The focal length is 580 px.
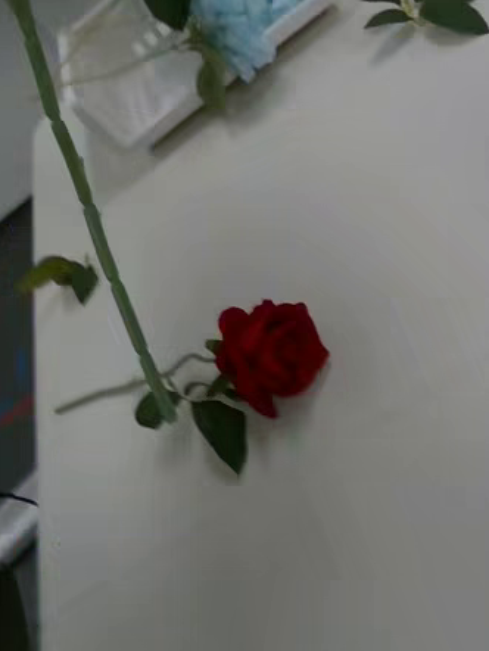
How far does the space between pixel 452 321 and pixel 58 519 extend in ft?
1.256

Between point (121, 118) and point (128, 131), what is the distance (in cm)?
3.7

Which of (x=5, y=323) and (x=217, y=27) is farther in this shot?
(x=5, y=323)

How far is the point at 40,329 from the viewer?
0.706 meters

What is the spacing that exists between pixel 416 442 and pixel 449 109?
0.310m

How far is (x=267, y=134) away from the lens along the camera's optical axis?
0.646m

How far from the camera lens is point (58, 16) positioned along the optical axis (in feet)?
7.254

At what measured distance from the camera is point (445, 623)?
1.058 feet

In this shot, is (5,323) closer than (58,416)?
No

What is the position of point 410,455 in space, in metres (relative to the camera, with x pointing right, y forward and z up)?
(0.109, 0.379, -0.085)

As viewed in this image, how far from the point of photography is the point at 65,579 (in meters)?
0.493

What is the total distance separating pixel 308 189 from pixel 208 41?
0.258 meters

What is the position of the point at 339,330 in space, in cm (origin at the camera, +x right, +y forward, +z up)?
(7.6, 45.9, -0.4)

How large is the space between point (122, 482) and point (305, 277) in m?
0.238

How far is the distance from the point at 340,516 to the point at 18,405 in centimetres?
191.5

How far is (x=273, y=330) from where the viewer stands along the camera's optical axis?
422 millimetres

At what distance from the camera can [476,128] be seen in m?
0.480

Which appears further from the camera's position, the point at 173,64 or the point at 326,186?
the point at 173,64

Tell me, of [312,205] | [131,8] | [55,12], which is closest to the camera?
[312,205]

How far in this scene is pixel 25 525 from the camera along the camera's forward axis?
5.263ft

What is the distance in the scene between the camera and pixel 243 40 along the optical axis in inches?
25.99

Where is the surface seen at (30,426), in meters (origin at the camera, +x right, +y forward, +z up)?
(-0.721, 1.991, -0.338)

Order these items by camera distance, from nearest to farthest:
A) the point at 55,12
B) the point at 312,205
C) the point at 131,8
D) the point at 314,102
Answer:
the point at 312,205
the point at 314,102
the point at 131,8
the point at 55,12
